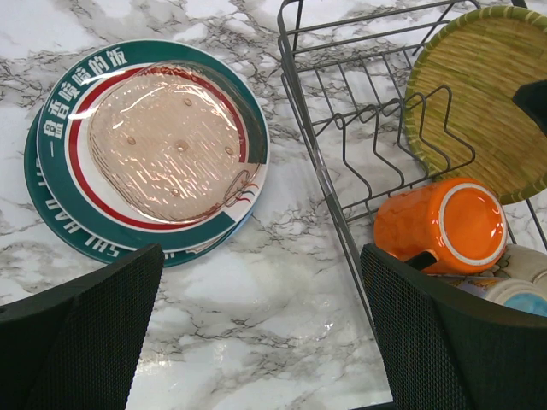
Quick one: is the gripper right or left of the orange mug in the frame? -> left
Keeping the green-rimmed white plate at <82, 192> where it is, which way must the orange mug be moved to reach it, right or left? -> left
